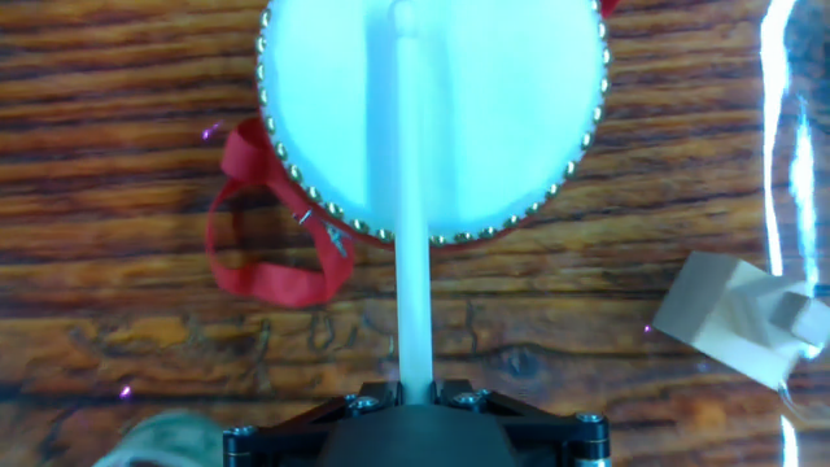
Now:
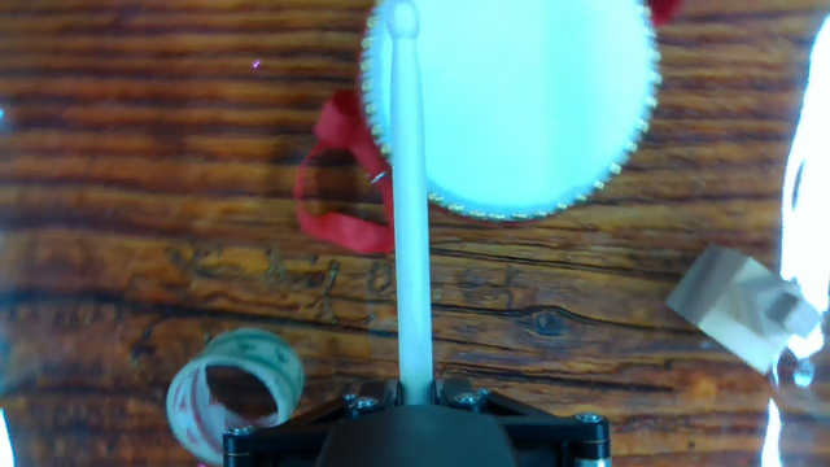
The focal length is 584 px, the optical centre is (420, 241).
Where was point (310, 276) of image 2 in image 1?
[238, 342]
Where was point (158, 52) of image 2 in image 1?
[38, 99]
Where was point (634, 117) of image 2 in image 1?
[588, 104]
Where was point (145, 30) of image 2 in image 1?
[22, 76]
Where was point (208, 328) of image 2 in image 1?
[126, 418]
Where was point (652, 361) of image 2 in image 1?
[646, 392]
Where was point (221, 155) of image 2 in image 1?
[120, 209]
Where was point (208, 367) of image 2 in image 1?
[124, 464]
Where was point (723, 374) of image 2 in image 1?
[727, 397]
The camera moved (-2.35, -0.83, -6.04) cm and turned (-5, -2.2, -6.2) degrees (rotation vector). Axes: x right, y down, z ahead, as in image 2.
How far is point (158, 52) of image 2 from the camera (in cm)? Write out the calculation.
Match in image 1: (38, 99)
Lens distortion: small
Without the rotation = (38, 99) rotated by (5, 2.2, 6.2) degrees = (79, 8)
Disparity in x = 79 − 158 = -79 px
Pixels from centre = 79 − 420 = -341 px
Depth = (focal length × move right − pixels from centre × move ahead) ÷ disparity = (584 × (-2.35) − (-341) × (-6.04)) ÷ (-79) = (-1372.4 − 2059.64) ÷ (-79) = -3432.04 ÷ (-79) = 43.4 cm
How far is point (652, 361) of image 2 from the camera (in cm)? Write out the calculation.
Match in image 1: (646, 392)
Lens distortion: small
Without the rotation = (646, 392) rotated by (5, 2.2, 6.2) degrees = (652, 365)
Disparity in y = 365 − 361 = 4 px, too small to triangulate
Depth by eye ≈ 46.5 cm
